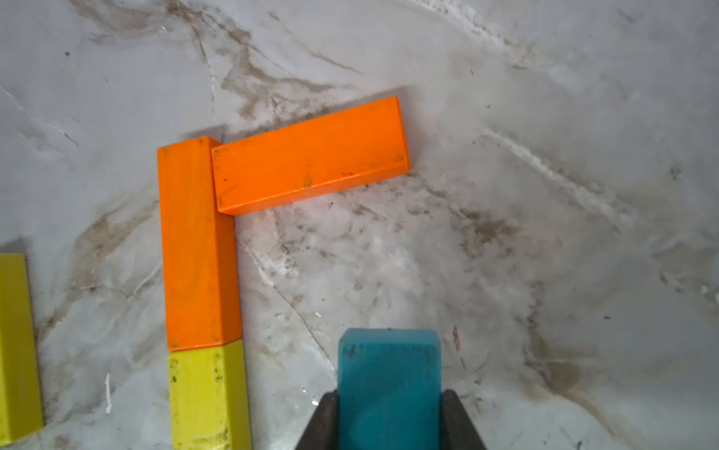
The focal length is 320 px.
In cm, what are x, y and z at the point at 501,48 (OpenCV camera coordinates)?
(6.3, -7.3, 13.6)

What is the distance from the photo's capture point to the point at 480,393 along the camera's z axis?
0.411 ft

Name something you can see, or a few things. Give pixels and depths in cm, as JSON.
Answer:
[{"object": "blue block", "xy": [388, 413], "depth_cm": 8.6}]

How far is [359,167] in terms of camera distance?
0.439ft

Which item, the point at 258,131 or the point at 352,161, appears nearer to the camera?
the point at 352,161

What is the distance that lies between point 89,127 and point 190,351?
0.138 m

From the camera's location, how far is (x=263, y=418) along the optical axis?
0.150 m

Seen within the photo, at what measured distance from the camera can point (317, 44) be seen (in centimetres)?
16.1

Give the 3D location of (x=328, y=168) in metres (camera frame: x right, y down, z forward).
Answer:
(-0.013, -0.022, 0.137)

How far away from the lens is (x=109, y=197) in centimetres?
18.6

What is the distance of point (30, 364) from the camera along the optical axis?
0.186 meters

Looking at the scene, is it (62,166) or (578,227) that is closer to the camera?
(578,227)

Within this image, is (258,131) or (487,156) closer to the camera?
(487,156)

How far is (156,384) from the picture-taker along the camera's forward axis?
16.7 cm

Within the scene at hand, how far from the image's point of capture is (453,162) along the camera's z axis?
13.7cm

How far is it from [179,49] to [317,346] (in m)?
0.165

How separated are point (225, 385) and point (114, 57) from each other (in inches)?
7.11

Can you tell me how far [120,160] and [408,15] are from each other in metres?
0.168
